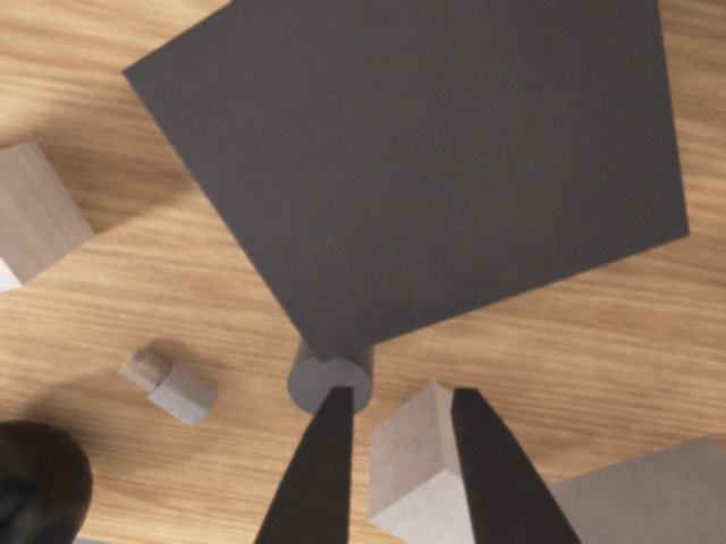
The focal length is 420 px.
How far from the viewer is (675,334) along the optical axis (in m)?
0.154

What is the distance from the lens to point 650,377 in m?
0.164

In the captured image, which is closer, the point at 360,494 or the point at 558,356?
the point at 558,356

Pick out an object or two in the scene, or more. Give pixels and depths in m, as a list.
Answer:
- block (419, 474): 0.145 m
- cylinder (321, 377): 0.129 m
- plug (170, 385): 0.164 m
- box (422, 150): 0.083 m

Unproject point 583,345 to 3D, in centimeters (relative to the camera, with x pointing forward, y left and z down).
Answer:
(15.8, -8.2, 2.7)

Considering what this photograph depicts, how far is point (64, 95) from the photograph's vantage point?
0.409 feet

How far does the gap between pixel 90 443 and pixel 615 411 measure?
23.6 cm

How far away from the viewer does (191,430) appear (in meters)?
0.193

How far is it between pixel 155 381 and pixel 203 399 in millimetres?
19

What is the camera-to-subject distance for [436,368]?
168 millimetres

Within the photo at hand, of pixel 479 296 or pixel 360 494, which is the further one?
pixel 360 494

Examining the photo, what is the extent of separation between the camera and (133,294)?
15.8 cm

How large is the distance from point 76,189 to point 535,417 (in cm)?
19.2

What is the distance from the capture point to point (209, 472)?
8.17 inches

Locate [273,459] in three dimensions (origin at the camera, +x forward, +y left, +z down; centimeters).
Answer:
(20.0, 4.2, 8.9)

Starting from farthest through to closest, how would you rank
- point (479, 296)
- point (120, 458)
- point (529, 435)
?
1. point (120, 458)
2. point (529, 435)
3. point (479, 296)

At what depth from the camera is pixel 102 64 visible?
120 mm

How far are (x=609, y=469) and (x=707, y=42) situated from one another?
16.8 cm
